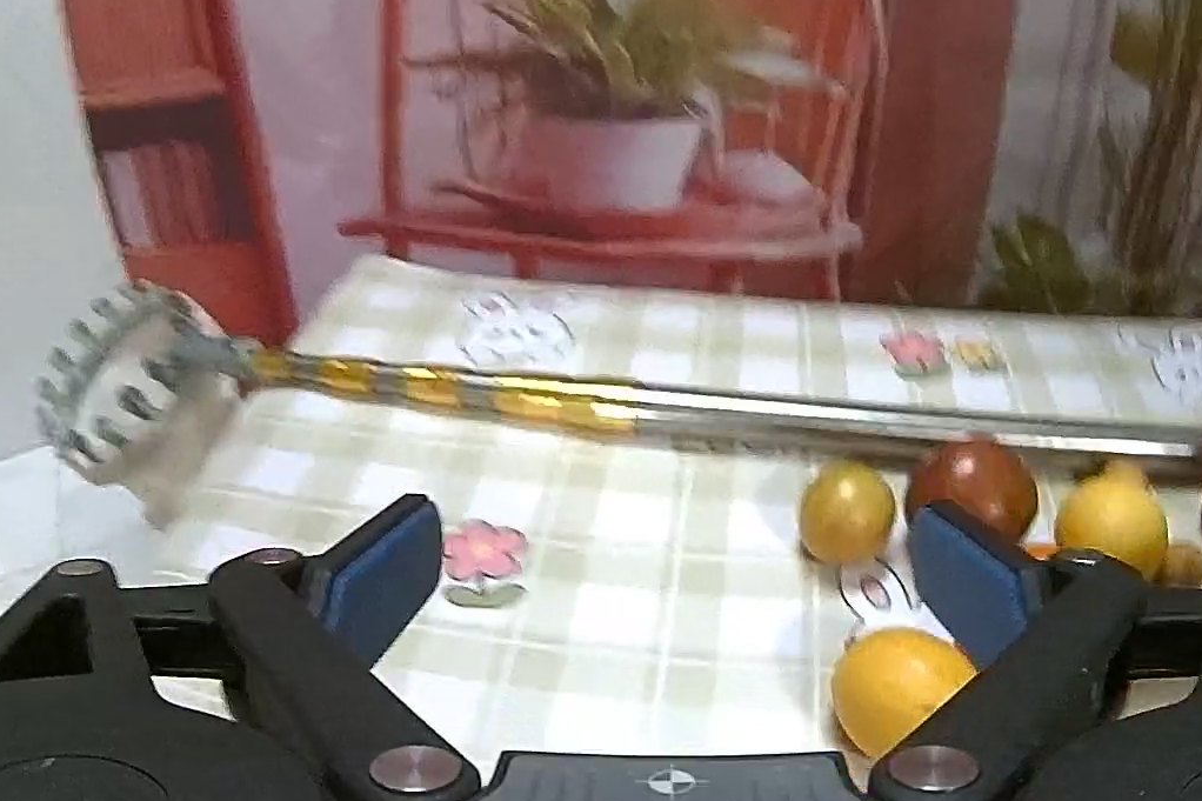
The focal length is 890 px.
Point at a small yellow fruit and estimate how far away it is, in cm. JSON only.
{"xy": [846, 511], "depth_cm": 36.8}
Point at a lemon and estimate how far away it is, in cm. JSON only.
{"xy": [1114, 520], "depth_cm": 34.6}
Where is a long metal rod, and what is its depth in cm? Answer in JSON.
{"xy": [808, 420], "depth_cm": 43.8}
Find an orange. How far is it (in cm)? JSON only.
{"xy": [896, 687], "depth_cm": 28.0}
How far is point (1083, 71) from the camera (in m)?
0.642
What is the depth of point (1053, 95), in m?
0.656
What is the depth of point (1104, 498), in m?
0.354
